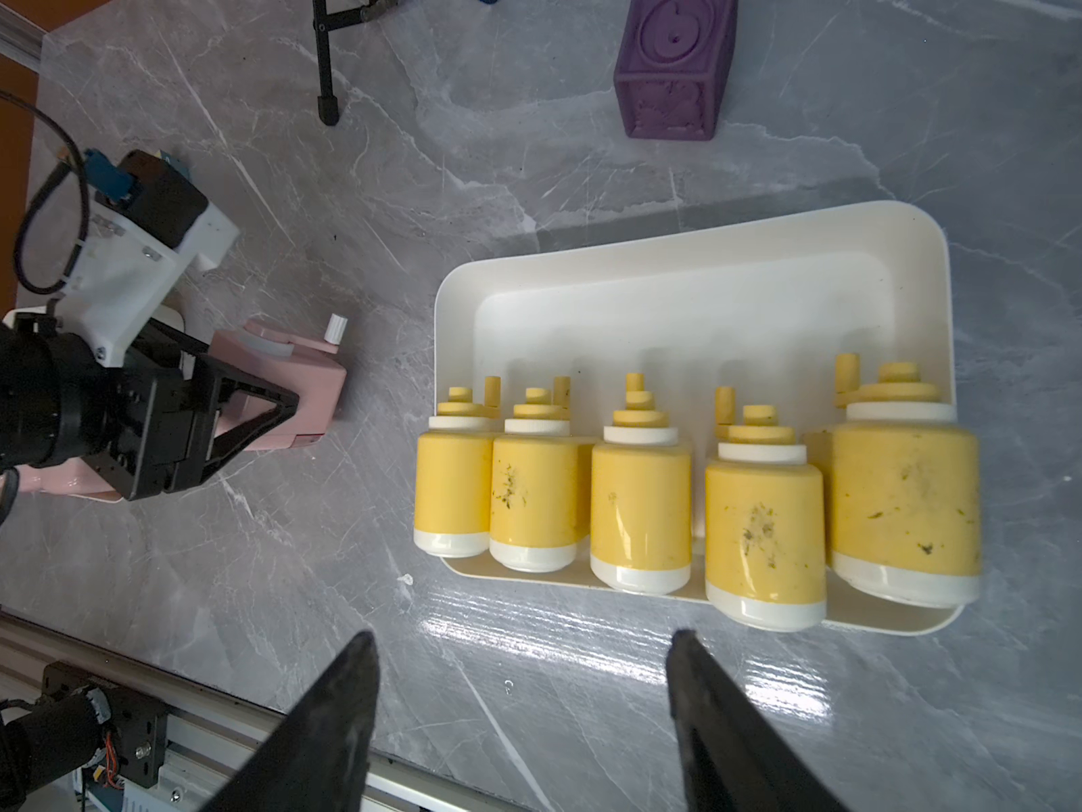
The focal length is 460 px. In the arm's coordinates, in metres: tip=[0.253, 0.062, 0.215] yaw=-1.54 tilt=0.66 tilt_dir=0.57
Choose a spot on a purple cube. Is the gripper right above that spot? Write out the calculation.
Purple cube: pixel (679, 35)
Spot straight below the gripper: (623, 544)
Error right in the picture ≈ 0.029 m
Error up in the picture ≈ 0.244 m
Picture right, in the arm's axes = (cos(yaw), sin(yaw)) = (cos(-1.54), sin(-1.54)) = (0.031, -1.000)
Picture up, in the arm's axes = (-sin(yaw), cos(yaw)) = (1.000, 0.031)
Move = error right * picture right + error up * picture up = 0.029 * (0.031, -1.000) + 0.244 * (1.000, 0.031) = (0.245, -0.021) m
Goal = tip + move = (0.253, 0.062) + (0.245, -0.021) = (0.498, 0.041) m
Distance to move = sqrt(0.245^2 + (-0.021)^2) = 0.246 m
Lined up (within 0.02 m)? 0.246 >= 0.02, so no
